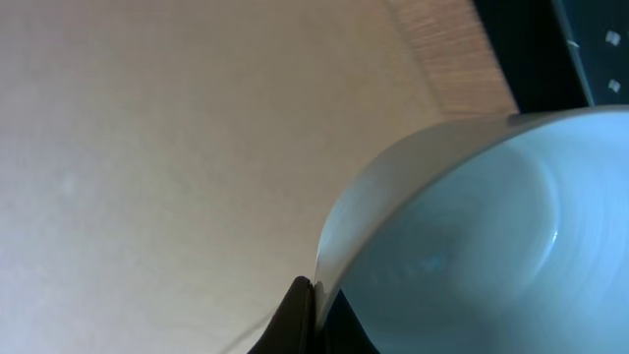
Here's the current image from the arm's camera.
[request] Camera distance of the spot at pixel column 156, row 305? Reply in plain English.
[reply] That's 322 millimeters.
[request] As seen in the photo, which lies farther from the camera: the spot at pixel column 341, row 324 or the spot at pixel column 528, row 180? Reply in plain English.
[reply] The spot at pixel column 528, row 180 is further away.
[request] What distance is the spot at pixel column 331, row 88 from the camera at? Reply in plain English.
[reply] Somewhere near 326 millimeters.
